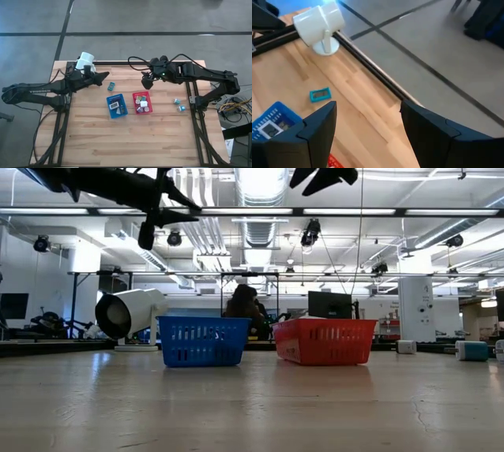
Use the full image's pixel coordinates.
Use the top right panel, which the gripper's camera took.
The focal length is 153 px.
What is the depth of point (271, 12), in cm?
30.2
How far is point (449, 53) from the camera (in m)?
2.011
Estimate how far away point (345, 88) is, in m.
0.506
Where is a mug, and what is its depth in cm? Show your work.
Location: (320, 21)
Endpoints: (302, 40), (344, 20)
Size in the image = √((344 - 302)² + (40 - 20)²) = 47 px
Actual size ≈ 15.0 cm
Depth = focal length × actual size / size in the image = 153 × 15.0 / 47 = 48.8 cm
